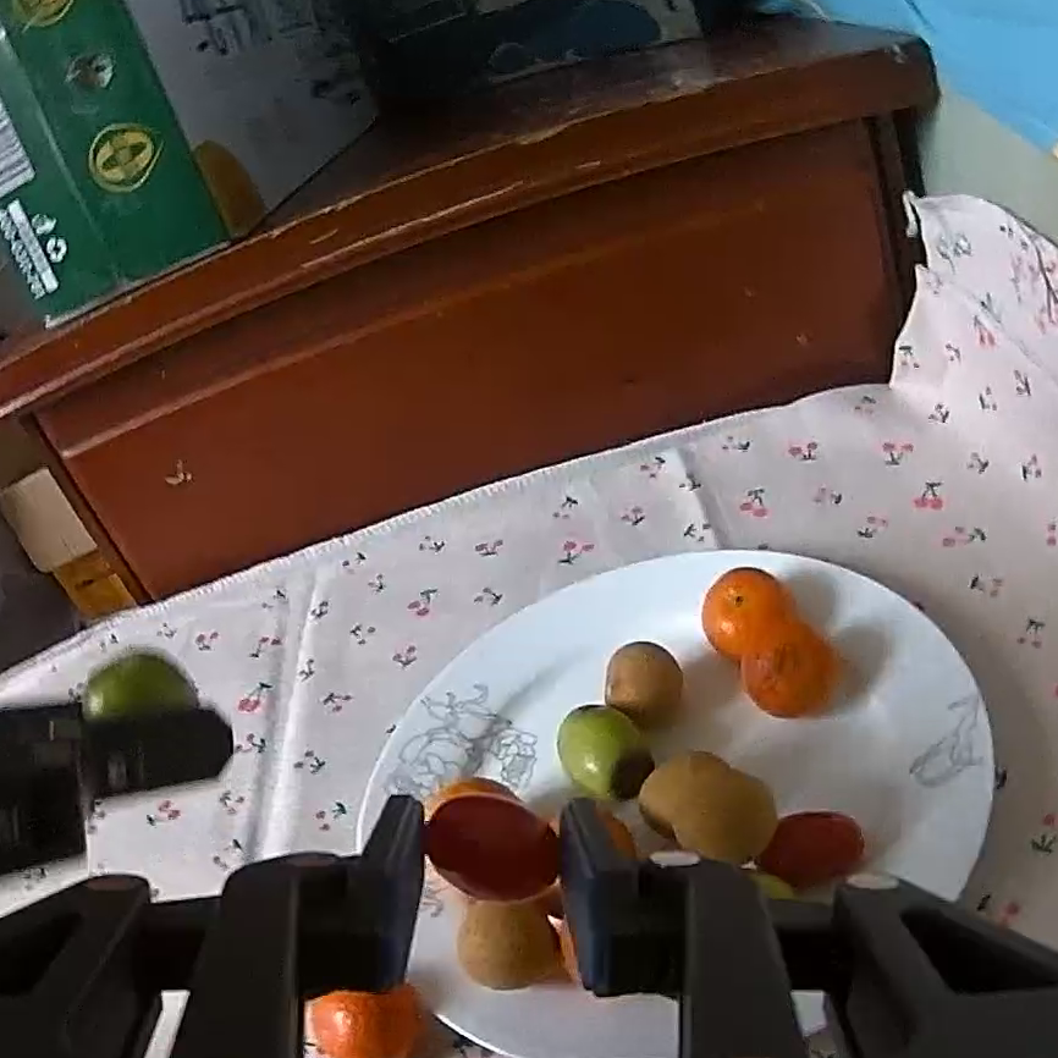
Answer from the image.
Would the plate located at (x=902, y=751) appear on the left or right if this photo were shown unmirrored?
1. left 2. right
2.
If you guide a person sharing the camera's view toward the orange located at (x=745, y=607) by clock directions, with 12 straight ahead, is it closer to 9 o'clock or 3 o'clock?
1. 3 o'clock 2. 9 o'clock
1.
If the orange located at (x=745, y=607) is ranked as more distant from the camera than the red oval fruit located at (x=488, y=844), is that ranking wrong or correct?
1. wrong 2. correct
2.
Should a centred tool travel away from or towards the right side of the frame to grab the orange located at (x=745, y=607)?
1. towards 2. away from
1.
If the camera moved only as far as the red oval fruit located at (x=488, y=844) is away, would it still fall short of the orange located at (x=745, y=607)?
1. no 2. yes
2.
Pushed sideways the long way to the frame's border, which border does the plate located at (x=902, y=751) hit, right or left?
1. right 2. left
2.
